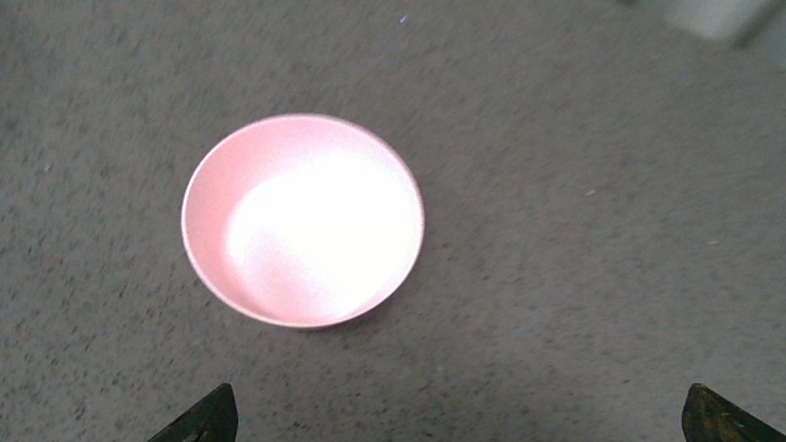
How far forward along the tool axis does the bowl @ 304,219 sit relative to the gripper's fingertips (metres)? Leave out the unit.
0.222
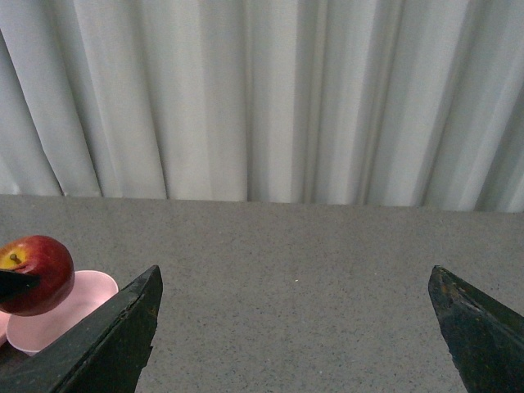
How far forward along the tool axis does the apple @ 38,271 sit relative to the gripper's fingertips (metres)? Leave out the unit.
0.145
